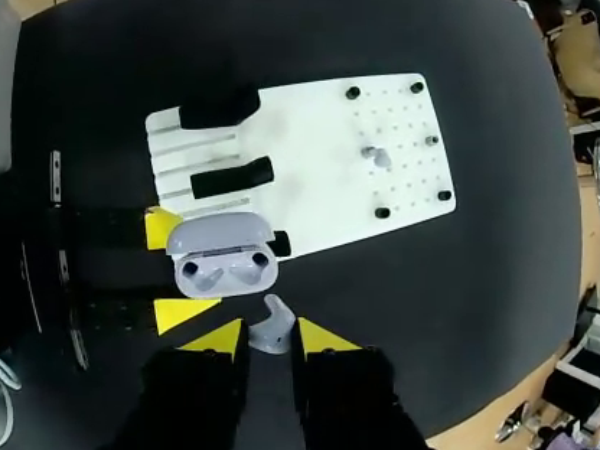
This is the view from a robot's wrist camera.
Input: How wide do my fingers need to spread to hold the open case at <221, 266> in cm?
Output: 4.7 cm
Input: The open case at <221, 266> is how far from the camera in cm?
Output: 14.0 cm
